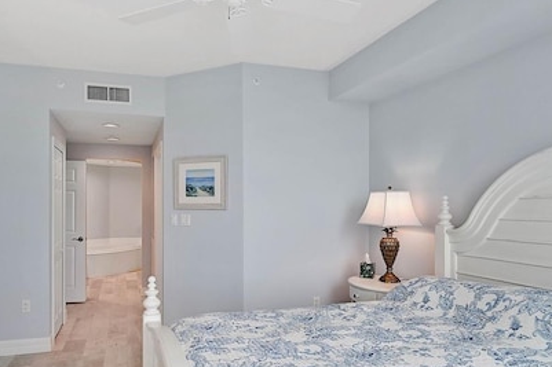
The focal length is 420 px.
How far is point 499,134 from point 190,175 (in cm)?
244

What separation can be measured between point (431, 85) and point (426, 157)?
54cm

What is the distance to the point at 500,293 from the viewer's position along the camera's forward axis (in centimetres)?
211

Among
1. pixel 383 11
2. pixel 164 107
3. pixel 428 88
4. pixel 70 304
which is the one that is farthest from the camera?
pixel 70 304

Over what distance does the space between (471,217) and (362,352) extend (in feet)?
4.91

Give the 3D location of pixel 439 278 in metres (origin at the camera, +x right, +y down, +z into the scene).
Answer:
(0.96, 0.57, 2.54)

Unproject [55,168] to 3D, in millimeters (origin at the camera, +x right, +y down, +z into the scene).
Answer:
(-2209, -147, 4138)

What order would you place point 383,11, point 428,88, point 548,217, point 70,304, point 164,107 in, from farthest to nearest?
1. point 70,304
2. point 164,107
3. point 428,88
4. point 383,11
5. point 548,217

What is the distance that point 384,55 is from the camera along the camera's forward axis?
320 cm

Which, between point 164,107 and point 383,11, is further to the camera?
point 164,107

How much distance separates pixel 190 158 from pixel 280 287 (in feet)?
4.66

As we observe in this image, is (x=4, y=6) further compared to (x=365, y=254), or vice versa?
(x=365, y=254)

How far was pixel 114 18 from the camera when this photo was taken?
9.08ft

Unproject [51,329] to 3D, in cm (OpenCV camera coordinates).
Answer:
(-199, 130, 357)

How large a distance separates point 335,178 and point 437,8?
1.68 m

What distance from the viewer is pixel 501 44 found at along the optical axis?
2.65m

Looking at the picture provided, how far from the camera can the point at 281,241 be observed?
12.3 ft

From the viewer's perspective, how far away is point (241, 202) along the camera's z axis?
12.0 ft

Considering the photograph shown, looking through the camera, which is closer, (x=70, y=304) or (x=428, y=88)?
(x=428, y=88)

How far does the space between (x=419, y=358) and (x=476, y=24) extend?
1810mm

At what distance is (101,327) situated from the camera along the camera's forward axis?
432 cm

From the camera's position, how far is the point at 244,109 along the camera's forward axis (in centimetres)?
370

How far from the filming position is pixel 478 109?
115 inches
